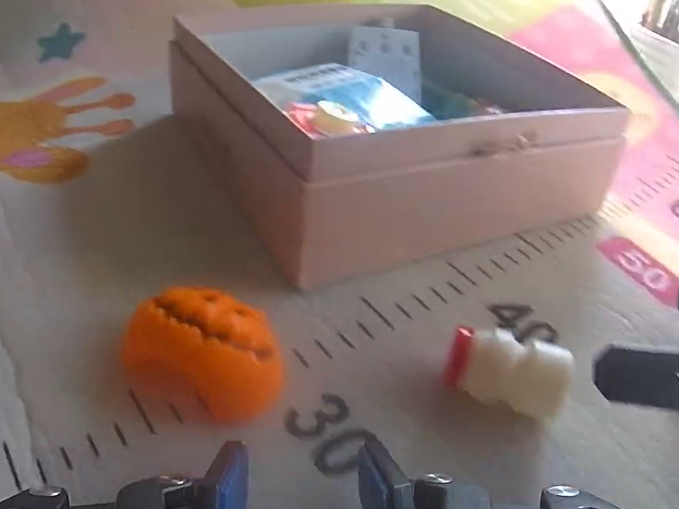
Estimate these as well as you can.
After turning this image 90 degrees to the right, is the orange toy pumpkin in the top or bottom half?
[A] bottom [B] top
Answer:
[B]
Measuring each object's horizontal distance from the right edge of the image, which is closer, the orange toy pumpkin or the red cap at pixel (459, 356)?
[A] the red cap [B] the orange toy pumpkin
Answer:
[A]
